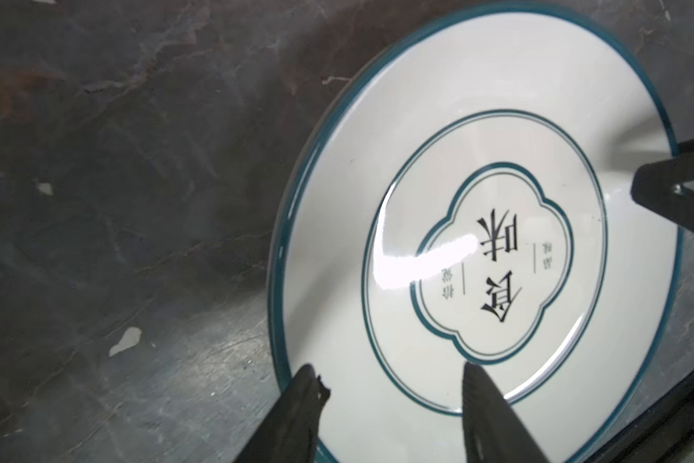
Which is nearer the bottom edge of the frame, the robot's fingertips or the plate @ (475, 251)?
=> the robot's fingertips
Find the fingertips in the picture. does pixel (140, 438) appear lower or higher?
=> lower
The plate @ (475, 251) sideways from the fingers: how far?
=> 39 mm right
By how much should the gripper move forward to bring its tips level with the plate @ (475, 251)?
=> roughly 63 mm
